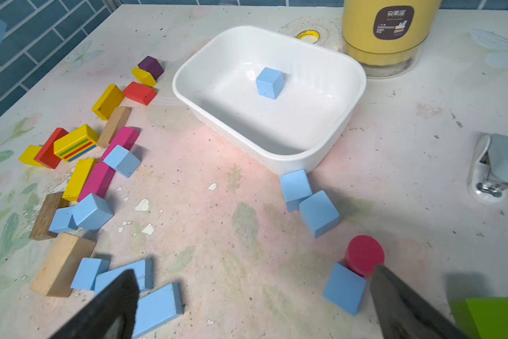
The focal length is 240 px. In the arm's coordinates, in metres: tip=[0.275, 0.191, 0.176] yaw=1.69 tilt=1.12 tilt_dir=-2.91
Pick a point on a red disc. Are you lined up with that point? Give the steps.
Red disc: pixel (364, 254)
Spot straight below the gripper: (288, 309)
Gap right in the image ≈ 0.075 m
Gap up in the image ≈ 0.036 m
Image right, in the arm's axes = (cos(yaw), sin(yaw)) = (cos(1.69), sin(1.69)) = (-0.119, 0.993)
Image up, in the arm's axes = (-sin(yaw), cos(yaw)) = (-0.993, -0.119)
Move = gap right × image right + gap up × image up = 0.075 × (-0.119, 0.993) + 0.036 × (-0.993, -0.119) = (-0.045, 0.070) m
Goal = tip + move = (0.275, 0.191) + (-0.045, 0.070) = (0.230, 0.261) m
Distance to move = √((-0.045)² + 0.070²) = 0.083 m
Lined up (within 0.02 m)? 0.083 ≥ 0.02, so no
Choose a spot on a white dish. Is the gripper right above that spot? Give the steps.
White dish: pixel (288, 129)
Spot straight below the gripper: (288, 309)
Gap right in the image ≈ 0.019 m
Gap up in the image ≈ 0.198 m
Image right, in the arm's axes = (cos(yaw), sin(yaw)) = (cos(1.69), sin(1.69)) = (-0.119, 0.993)
Image up, in the arm's axes = (-sin(yaw), cos(yaw)) = (-0.993, -0.119)
Move = gap right × image right + gap up × image up = 0.019 × (-0.119, 0.993) + 0.198 × (-0.993, -0.119) = (-0.199, -0.005) m
Goal = tip + move = (0.275, 0.191) + (-0.199, -0.005) = (0.076, 0.186) m
Distance to move = √((-0.199)² + (-0.005)²) = 0.199 m
Lined up (within 0.02 m)? 0.199 ≥ 0.02, so no
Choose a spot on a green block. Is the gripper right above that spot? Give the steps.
Green block: pixel (487, 319)
Spot straight below the gripper: (288, 309)
Gap right in the image ≈ 0.149 m
Gap up in the image ≈ -0.009 m
Image right, in the arm's axes = (cos(yaw), sin(yaw)) = (cos(1.69), sin(1.69)) = (-0.119, 0.993)
Image up, in the arm's axes = (-sin(yaw), cos(yaw)) = (-0.993, -0.119)
Move = gap right × image right + gap up × image up = 0.149 × (-0.119, 0.993) + (-0.009) × (-0.993, -0.119) = (-0.009, 0.149) m
Goal = tip + move = (0.275, 0.191) + (-0.009, 0.149) = (0.266, 0.340) m
Distance to move = √((-0.009)² + 0.149²) = 0.149 m
Lined up (within 0.02 m)? 0.149 ≥ 0.02, so no
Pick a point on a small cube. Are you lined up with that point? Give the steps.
Small cube: pixel (271, 78)
Spot straight below the gripper: (288, 309)
Gap right in the image ≈ 0.004 m
Gap up in the image ≈ 0.266 m
Image right, in the arm's axes = (cos(yaw), sin(yaw)) = (cos(1.69), sin(1.69)) = (-0.119, 0.993)
Image up, in the arm's axes = (-sin(yaw), cos(yaw)) = (-0.993, -0.119)
Move = gap right × image right + gap up × image up = 0.004 × (-0.119, 0.993) + 0.266 × (-0.993, -0.119) = (-0.265, -0.028) m
Goal = tip + move = (0.275, 0.191) + (-0.265, -0.028) = (0.010, 0.163) m
Distance to move = √((-0.265)² + (-0.028)²) = 0.266 m
Lined up (within 0.02 m)? 0.266 ≥ 0.02, so no
